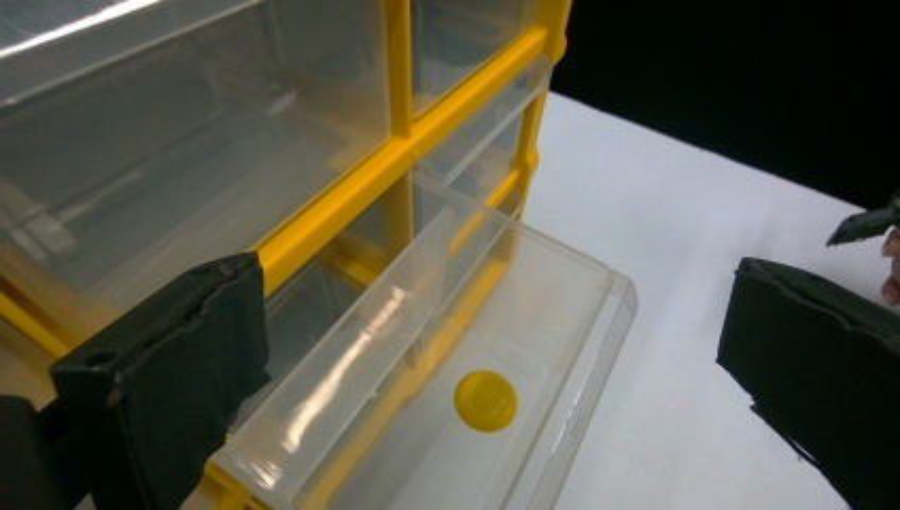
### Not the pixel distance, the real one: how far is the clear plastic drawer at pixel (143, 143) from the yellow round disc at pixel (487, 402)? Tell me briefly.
The distance is about 16.2 cm.

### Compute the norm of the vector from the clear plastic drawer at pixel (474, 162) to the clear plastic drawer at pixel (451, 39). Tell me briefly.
Approximately 8.3 cm.

